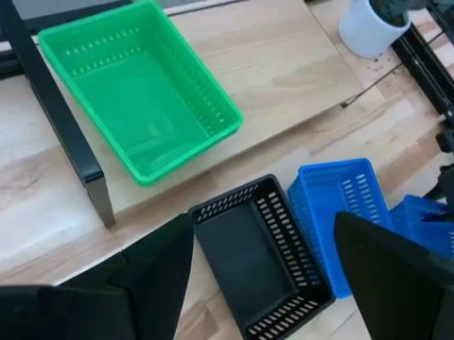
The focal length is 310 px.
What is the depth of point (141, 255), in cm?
7.3
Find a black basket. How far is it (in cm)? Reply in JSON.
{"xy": [258, 254], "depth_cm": 37.6}
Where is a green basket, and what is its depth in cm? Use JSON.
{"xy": [151, 97], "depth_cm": 32.4}
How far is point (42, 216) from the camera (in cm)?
31.0
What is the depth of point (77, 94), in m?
0.248
